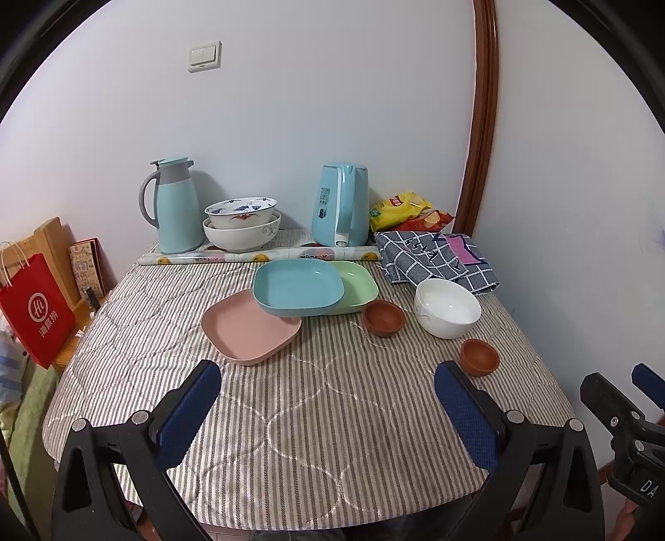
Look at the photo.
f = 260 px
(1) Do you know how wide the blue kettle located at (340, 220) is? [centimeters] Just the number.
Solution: 13
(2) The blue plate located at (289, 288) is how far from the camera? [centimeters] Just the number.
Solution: 43
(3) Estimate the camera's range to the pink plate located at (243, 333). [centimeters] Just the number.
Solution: 38
